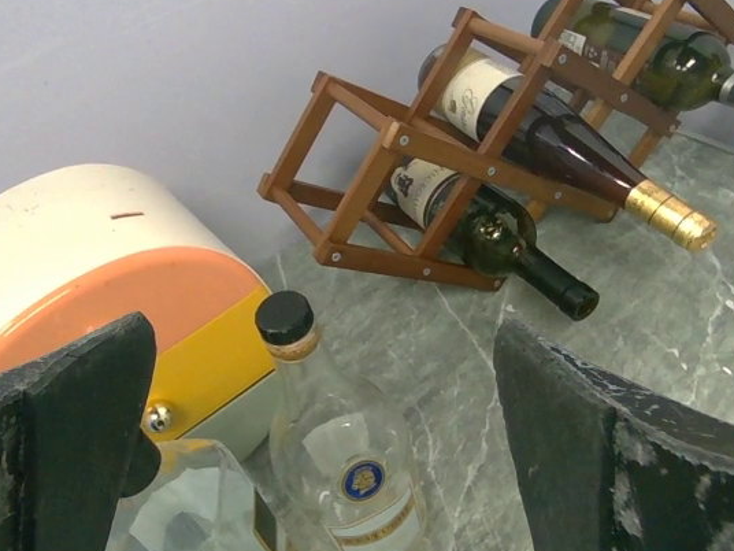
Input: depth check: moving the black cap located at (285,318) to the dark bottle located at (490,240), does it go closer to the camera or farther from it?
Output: Farther.
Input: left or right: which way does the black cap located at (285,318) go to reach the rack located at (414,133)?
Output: Right.
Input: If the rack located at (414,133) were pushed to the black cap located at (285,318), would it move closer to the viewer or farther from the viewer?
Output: Closer.
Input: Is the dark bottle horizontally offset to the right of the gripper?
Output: Yes.
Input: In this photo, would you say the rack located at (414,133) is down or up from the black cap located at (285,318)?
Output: Up.
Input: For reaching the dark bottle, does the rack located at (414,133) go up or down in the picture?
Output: Down.
